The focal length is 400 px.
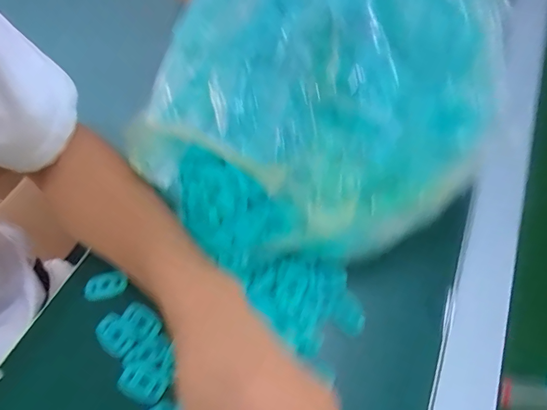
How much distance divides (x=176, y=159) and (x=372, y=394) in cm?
36.8

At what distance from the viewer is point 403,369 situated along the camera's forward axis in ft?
1.511

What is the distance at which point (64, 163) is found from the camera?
338 millimetres

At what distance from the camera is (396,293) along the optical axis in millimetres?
431

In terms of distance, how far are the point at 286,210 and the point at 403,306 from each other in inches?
8.52

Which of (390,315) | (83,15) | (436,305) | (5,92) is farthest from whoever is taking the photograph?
(83,15)

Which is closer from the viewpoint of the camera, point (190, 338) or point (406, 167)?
point (190, 338)

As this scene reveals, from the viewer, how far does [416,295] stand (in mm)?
416

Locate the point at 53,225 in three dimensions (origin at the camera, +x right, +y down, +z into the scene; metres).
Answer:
(-0.356, 0.032, 0.651)

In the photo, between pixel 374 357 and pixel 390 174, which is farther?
pixel 374 357

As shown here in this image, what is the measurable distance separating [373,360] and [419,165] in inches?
11.48

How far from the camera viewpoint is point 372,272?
43.8cm

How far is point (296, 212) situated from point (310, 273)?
62 mm

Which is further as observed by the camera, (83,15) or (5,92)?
(83,15)

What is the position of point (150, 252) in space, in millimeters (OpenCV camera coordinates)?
(-83, 32, 270)

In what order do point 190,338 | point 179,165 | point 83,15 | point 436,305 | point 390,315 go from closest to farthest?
point 190,338 < point 179,165 < point 436,305 < point 390,315 < point 83,15

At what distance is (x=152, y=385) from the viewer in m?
0.286

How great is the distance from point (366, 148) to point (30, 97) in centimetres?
24.7

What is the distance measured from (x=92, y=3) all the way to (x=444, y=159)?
1749mm

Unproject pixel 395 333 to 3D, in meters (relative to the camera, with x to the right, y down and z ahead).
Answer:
(0.138, 0.145, 0.453)

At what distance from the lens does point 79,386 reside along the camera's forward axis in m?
0.408

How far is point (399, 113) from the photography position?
30.1 centimetres

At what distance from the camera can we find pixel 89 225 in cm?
31.3
